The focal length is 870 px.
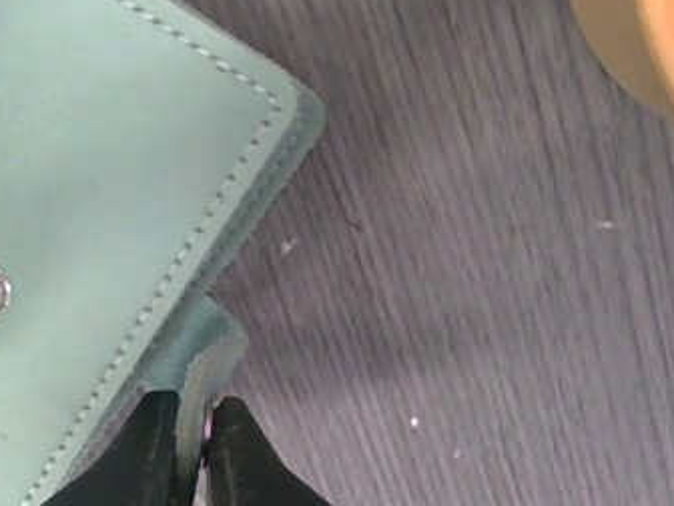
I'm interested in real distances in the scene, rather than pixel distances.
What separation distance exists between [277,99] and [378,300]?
54 millimetres

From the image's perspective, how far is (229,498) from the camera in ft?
0.31

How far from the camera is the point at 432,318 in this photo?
0.17 metres

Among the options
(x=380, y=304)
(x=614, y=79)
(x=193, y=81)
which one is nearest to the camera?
(x=193, y=81)

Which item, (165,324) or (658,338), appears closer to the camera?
(165,324)

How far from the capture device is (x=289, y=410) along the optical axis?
0.17 metres

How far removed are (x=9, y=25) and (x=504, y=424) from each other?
0.380 ft

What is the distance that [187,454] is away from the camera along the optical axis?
0.405 ft

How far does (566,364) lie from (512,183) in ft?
0.12

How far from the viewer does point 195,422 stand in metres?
0.13

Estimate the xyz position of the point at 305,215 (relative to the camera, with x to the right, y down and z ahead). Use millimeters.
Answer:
(-6, -6, 156)

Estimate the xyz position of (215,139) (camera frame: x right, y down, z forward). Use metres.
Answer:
(-0.017, -0.016, 0.120)

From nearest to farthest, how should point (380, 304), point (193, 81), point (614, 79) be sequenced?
point (193, 81)
point (614, 79)
point (380, 304)

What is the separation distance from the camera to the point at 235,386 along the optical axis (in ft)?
0.55

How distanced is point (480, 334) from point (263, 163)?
0.211ft

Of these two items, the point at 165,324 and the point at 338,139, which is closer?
the point at 165,324

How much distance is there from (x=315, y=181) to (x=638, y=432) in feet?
0.27

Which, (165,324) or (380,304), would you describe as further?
(380,304)

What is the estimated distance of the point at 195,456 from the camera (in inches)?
4.90

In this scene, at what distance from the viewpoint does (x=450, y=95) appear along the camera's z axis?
150 millimetres

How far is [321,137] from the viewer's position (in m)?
0.15

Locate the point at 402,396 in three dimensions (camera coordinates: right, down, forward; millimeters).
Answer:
(12, 28, 170)

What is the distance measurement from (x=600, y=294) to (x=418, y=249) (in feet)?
0.11
